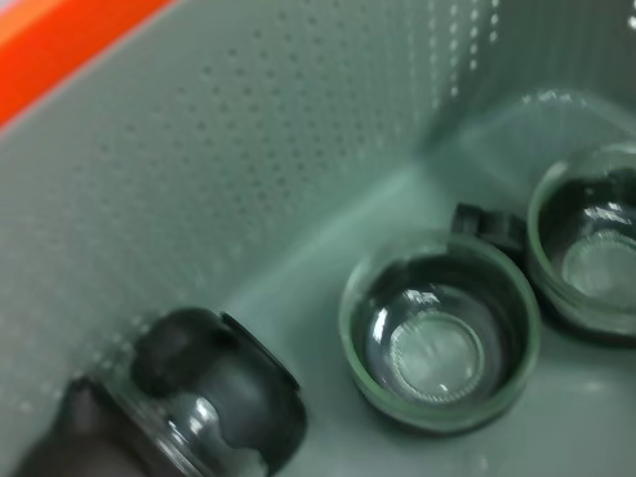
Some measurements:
Input: Could you tell me how far apart the surface at (325, 241) and the surface at (426, 417) really are? [centimetres]
Output: 10.5 cm
Input: Find which of the surface at (325, 241) and the surface at (21, 476) lies farther from the camera.
Output: the surface at (325, 241)
Input: How far into the scene is the surface at (461, 126), counting from the camera? [centimetres]
Output: 37.3 cm
Input: How far from the camera would you say the surface at (501, 32) is? [centimetres]
Output: 33.6 cm
Input: I need to know if the surface at (107, 343) is closer than 10 cm to the camera.
Output: no
